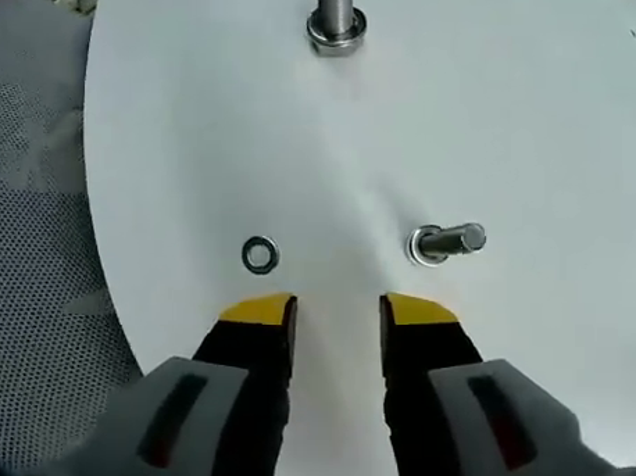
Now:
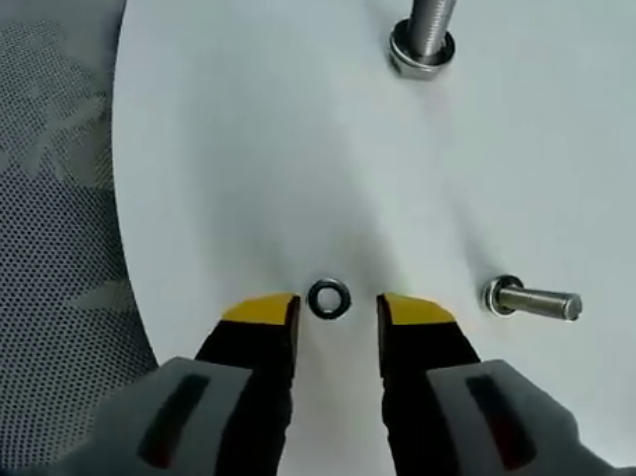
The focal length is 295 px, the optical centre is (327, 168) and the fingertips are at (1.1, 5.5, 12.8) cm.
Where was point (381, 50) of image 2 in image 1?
[303, 36]
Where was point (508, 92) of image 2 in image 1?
[428, 58]
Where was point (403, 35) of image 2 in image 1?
[319, 19]
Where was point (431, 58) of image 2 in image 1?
[345, 35]
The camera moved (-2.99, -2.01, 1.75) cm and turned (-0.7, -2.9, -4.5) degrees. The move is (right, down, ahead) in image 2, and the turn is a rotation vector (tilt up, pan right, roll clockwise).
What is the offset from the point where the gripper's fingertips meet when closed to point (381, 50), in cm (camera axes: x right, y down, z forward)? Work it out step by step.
Same point in image 1: (303, 36)
Lens distortion: small
With the camera's turn undone = (303, 36) rotated by (0.7, 2.9, 4.5) degrees = (328, 31)
Shift in x = 328 - 381 = -53 px
Pixels from centre = 328 - 327 = 1 px
Depth = (focal length · move right - pixels from centre · move ahead) / shift = (295 · (-2.99) - 1 · 1.75) / (-53) = (-882.05 - 1.75) / (-53) = -883.8 / (-53) = 16.7 cm
Right of the camera ≈ 3.3 cm
Down from the camera ≈ -7.2 cm
From the fingertips = (right, down, depth) - fingertips = (3.3, -7.2, 16.7) - (1.1, 5.5, 12.8) = (2.2, -12.7, 3.9) cm
Between the fingers? no
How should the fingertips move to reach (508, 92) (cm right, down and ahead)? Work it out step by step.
Same point in image 1: (428, 58)
Lens distortion: too large to triangulate
Depth by eye ≈ 14.7 cm
Right of the camera ≈ 10.8 cm
Down from the camera ≈ -4.6 cm
From the fingertips = (right, down, depth) - fingertips = (10.8, -4.6, 14.7) - (1.1, 5.5, 12.8) = (9.7, -10.1, 1.9) cm
Between the fingers? no
